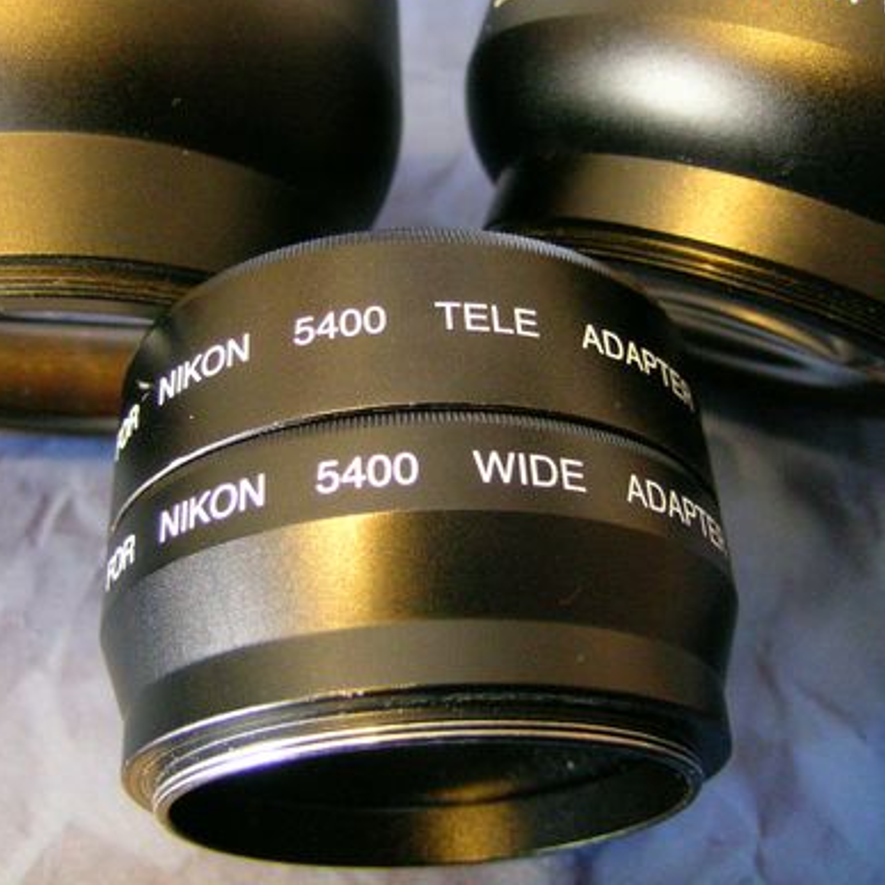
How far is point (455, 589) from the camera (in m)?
0.09
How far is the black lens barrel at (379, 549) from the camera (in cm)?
11.4
